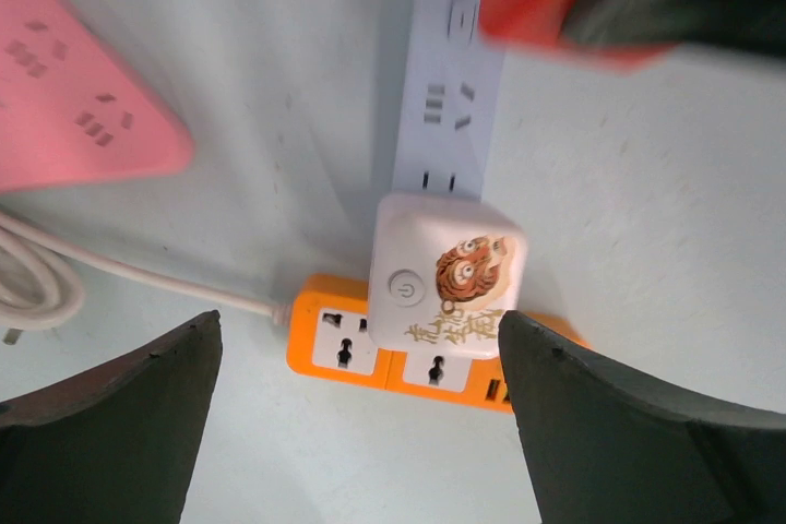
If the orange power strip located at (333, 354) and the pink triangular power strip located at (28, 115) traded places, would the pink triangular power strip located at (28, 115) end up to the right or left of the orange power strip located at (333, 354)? right
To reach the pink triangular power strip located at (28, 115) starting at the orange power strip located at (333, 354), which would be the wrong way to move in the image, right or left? right
